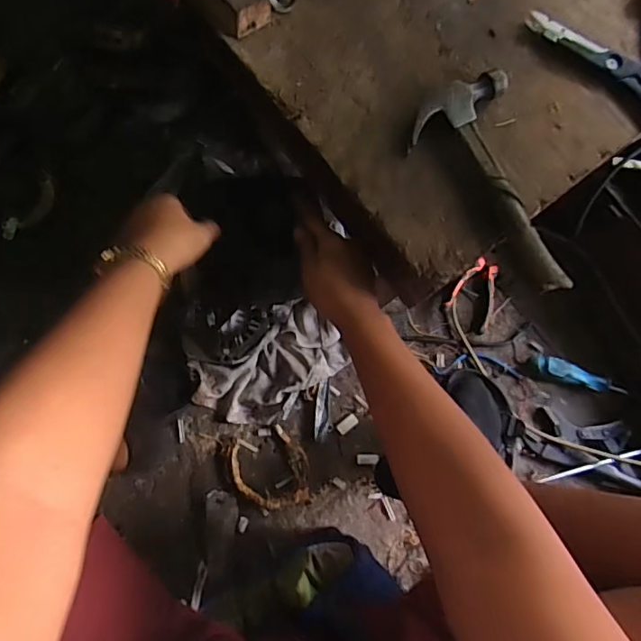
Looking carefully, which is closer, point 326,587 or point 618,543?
point 618,543

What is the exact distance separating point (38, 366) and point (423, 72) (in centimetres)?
42.7

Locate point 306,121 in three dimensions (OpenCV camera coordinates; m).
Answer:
(-0.016, -0.186, 0.474)

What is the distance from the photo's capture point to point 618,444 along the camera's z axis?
78.6cm

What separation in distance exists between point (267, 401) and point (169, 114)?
17.89 inches

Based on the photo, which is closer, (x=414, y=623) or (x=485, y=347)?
(x=414, y=623)

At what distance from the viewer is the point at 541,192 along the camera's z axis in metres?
0.492

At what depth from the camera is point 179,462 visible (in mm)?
722

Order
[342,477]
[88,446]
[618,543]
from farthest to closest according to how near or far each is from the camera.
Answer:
[342,477]
[618,543]
[88,446]

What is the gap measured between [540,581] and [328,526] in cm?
46.0

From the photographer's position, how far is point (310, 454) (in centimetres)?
74.2

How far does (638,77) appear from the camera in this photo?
1.678ft

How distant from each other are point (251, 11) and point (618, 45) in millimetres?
359

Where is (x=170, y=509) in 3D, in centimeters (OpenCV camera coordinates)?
(-21.1, 26.2, 71.0)

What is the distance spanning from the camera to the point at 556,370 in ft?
2.527

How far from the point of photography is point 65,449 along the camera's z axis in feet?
0.842

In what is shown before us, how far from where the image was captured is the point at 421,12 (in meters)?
0.509

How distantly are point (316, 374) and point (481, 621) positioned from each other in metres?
0.444

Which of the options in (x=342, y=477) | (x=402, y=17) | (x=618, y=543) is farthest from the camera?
(x=342, y=477)

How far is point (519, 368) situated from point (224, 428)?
0.448 m

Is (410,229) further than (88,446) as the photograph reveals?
Yes

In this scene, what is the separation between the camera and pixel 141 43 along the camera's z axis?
0.667 metres

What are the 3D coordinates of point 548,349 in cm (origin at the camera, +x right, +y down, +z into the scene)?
(34.0, 4.2, 82.0)
